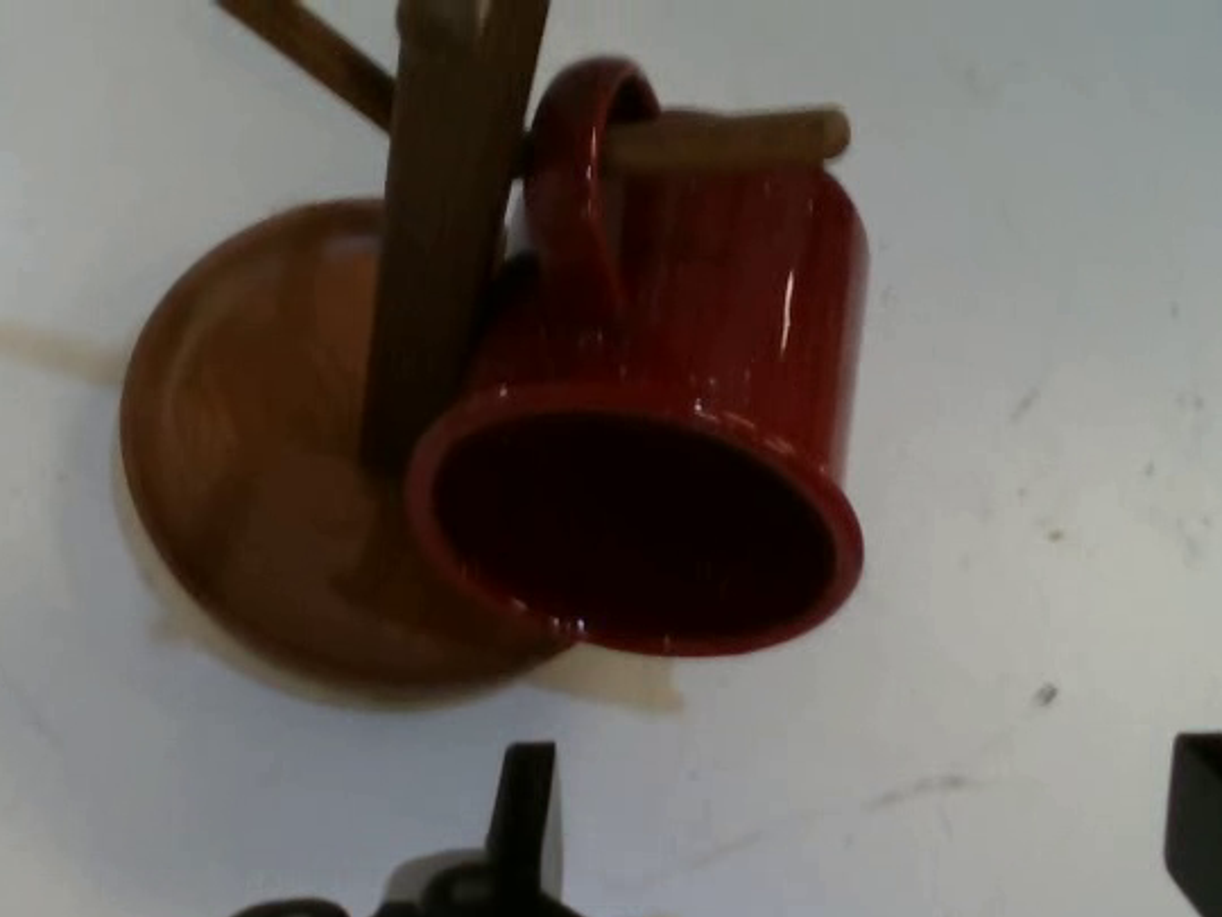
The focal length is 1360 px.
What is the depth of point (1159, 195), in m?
0.49
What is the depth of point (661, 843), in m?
0.36
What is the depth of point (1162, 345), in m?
0.46
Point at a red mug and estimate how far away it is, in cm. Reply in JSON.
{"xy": [623, 485], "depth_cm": 34.8}
